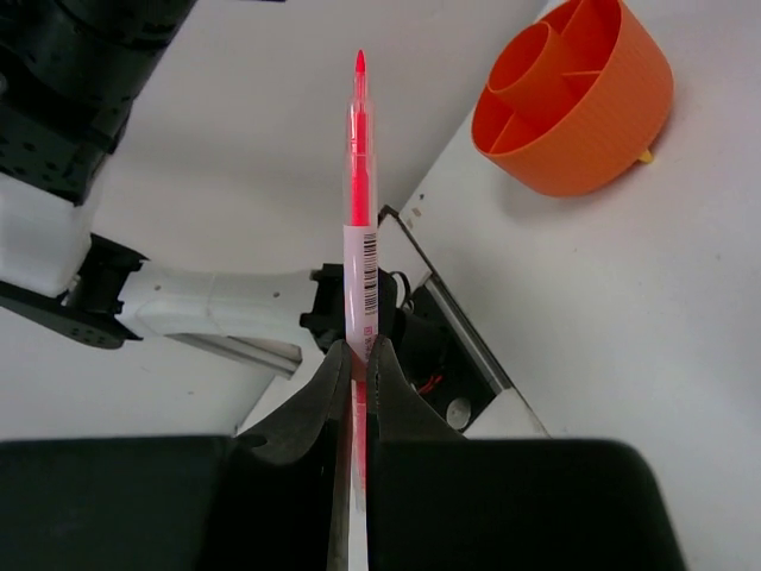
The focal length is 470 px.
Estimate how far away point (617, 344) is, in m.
0.332
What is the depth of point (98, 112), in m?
0.231
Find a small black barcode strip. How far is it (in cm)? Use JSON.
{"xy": [371, 240], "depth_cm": 13.7}
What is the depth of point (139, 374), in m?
0.817
